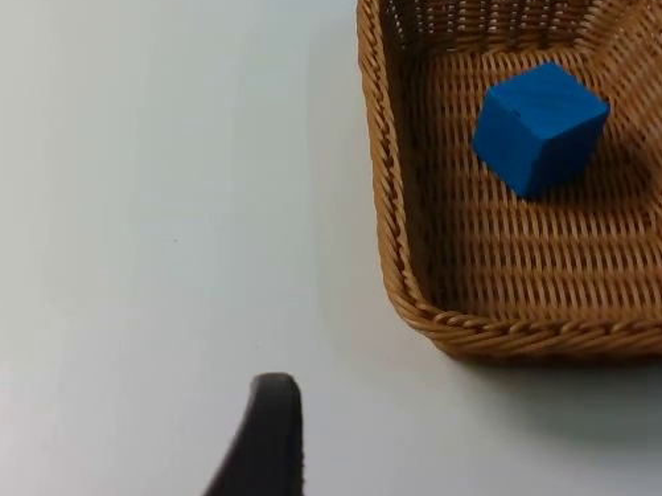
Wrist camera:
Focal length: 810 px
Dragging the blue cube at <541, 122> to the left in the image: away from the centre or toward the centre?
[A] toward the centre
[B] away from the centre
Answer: A
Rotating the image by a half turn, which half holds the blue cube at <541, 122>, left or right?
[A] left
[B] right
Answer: A
